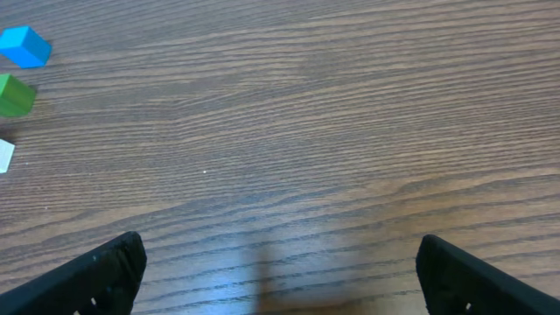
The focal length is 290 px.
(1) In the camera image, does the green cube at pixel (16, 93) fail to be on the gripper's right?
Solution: Yes.
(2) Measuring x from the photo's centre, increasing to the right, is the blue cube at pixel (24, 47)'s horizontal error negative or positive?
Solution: Negative.
